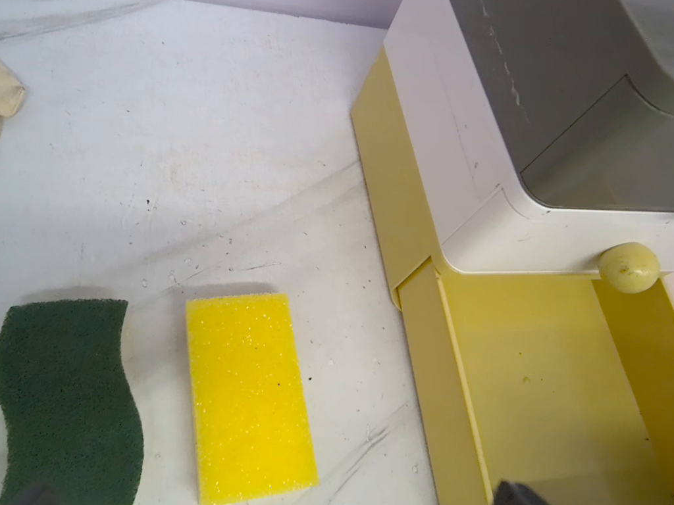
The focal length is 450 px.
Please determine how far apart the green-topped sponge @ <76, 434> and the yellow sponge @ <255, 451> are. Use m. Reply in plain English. The green-topped sponge @ <76, 434> and the yellow sponge @ <255, 451> sit about 0.10 metres from each other.
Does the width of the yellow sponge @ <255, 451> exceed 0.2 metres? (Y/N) N
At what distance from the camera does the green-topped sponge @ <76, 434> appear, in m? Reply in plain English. From where the picture was taken, the green-topped sponge @ <76, 434> is about 0.24 metres away.
